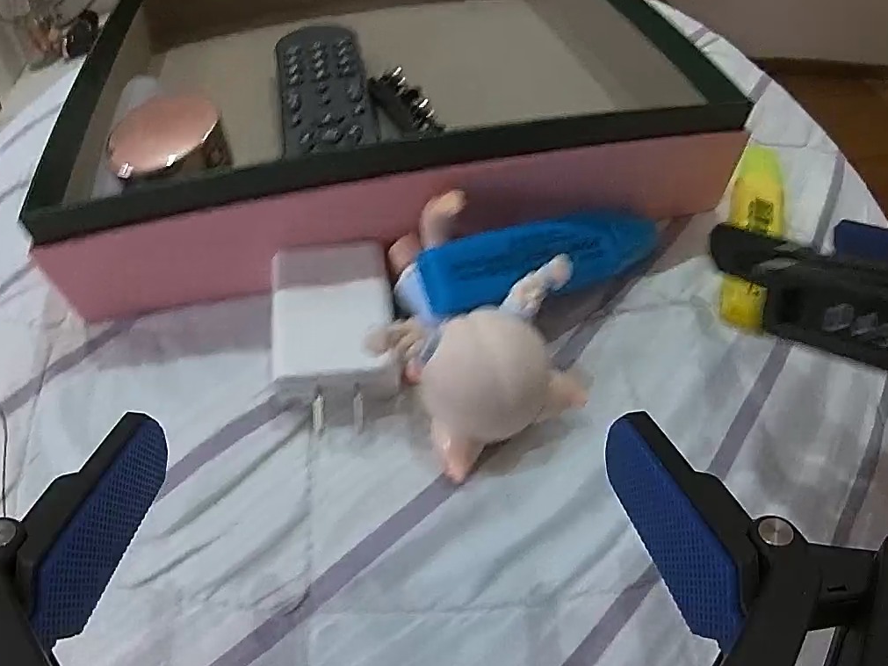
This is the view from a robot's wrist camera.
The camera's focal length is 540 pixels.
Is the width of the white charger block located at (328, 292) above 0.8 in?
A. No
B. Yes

B

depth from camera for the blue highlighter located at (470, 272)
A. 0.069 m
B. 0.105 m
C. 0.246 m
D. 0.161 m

D

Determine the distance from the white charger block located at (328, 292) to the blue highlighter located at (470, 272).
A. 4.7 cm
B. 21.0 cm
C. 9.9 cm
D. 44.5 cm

A

